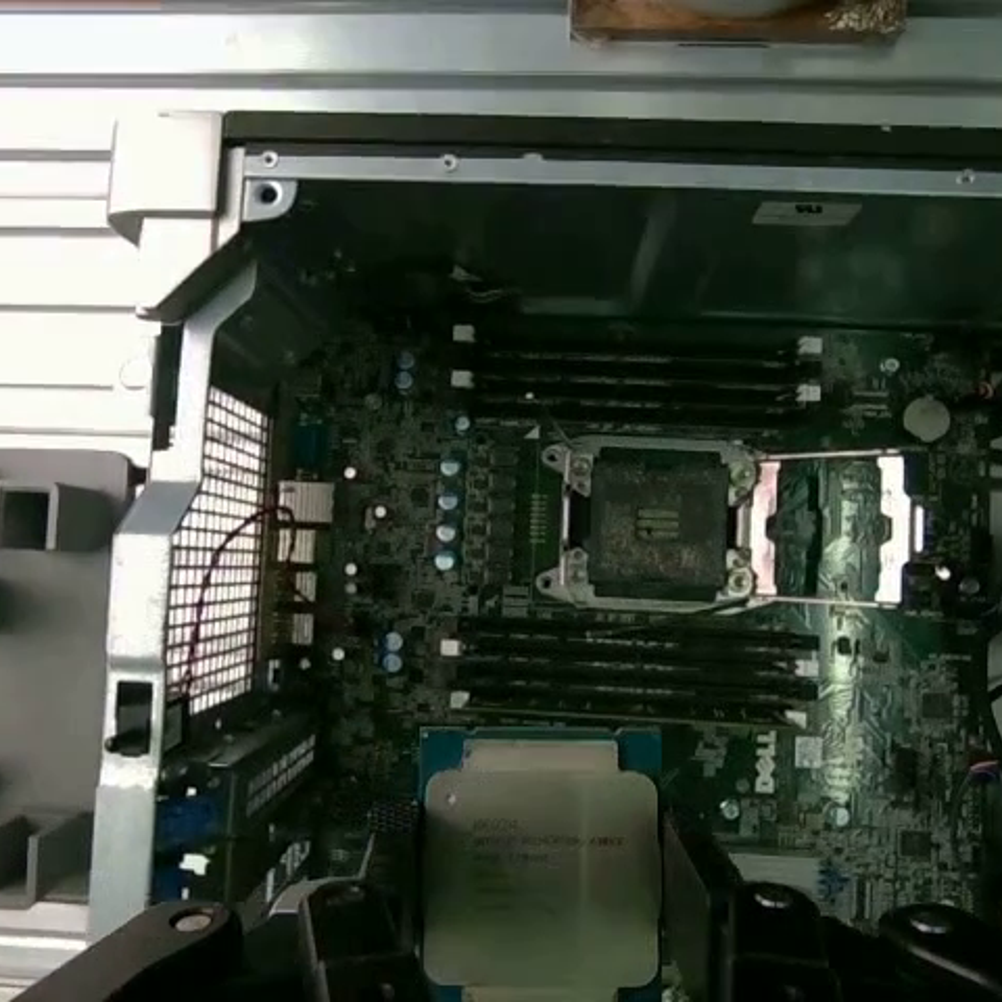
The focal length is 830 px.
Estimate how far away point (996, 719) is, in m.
0.360
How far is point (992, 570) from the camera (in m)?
0.362
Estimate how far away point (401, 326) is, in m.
0.373
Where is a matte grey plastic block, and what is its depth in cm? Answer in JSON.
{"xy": [32, 516], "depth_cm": 37.4}
